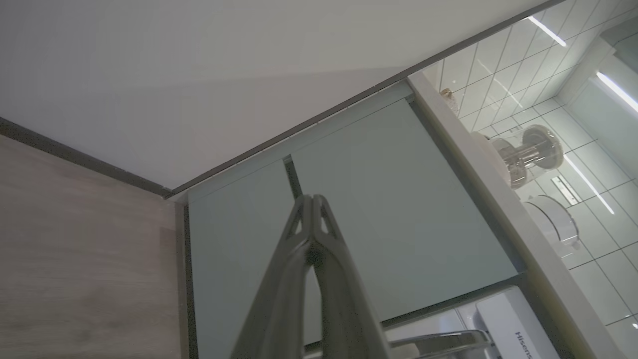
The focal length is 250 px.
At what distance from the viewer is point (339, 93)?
68.9cm

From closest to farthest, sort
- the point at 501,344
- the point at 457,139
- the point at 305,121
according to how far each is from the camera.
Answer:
the point at 501,344
the point at 457,139
the point at 305,121

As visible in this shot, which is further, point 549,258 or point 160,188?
point 160,188

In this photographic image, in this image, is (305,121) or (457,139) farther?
(305,121)

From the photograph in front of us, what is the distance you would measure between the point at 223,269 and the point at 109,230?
33.8cm

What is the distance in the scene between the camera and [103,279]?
0.601m

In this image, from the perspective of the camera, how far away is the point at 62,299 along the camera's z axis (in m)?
0.502

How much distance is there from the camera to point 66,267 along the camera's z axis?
21.15 inches

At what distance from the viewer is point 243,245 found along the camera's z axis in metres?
0.692

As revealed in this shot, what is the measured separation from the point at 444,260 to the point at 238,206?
57.2cm

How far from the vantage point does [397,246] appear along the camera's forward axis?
54.4cm

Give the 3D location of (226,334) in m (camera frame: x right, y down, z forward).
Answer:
(-0.230, 0.409, 0.606)

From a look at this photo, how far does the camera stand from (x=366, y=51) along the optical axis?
588 mm

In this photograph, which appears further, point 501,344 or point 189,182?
point 189,182

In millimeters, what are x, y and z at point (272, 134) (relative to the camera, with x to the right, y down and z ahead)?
(-141, -115, 765)

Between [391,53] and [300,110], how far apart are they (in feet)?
0.918

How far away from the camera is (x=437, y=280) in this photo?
0.495 m

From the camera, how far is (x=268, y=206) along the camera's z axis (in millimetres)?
716

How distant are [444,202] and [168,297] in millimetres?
840

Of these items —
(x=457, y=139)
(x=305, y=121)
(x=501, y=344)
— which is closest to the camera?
(x=501, y=344)

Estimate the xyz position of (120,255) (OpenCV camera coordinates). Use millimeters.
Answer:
(-552, 233, 669)

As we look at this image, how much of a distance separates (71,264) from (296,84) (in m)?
0.692

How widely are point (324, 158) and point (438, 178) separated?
0.300 meters
